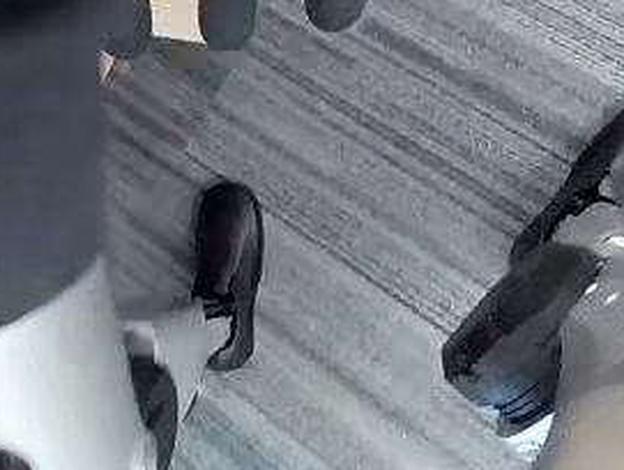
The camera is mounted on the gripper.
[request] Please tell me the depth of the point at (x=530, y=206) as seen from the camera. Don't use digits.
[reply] six hundred forty-two millimetres
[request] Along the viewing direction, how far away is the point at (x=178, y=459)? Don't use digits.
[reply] seven hundred seventy-one millimetres
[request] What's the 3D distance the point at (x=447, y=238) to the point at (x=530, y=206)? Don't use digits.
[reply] seventy millimetres
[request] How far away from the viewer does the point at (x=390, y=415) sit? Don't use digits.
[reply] seven hundred five millimetres
